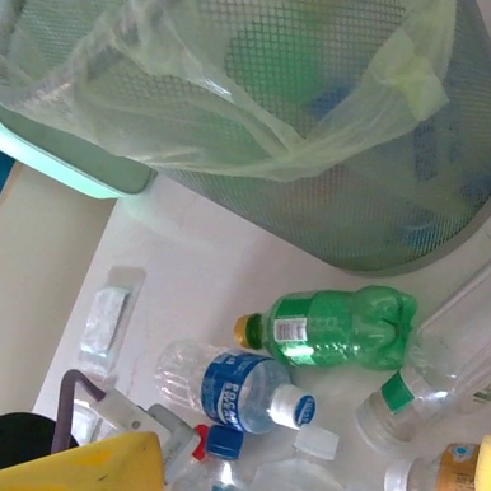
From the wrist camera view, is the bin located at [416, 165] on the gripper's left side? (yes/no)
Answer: no
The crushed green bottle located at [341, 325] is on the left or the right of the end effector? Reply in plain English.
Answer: For the crushed green bottle located at [341, 325], it's right.
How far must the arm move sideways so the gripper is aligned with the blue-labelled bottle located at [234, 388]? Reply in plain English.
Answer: Around 6.4 centimeters to the left.
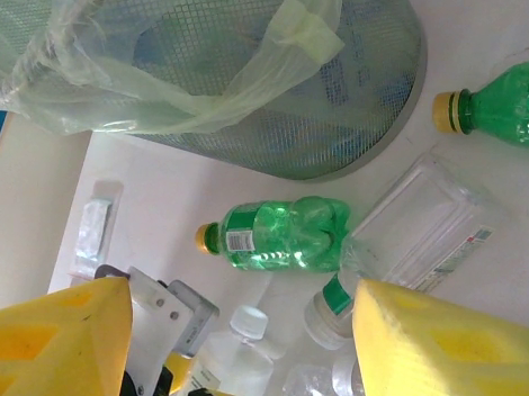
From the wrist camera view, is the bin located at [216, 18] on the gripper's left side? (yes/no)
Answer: yes
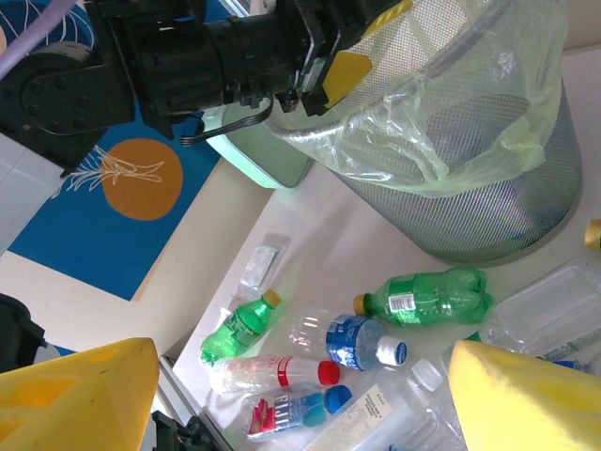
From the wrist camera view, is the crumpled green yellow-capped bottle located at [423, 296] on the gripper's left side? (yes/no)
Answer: no
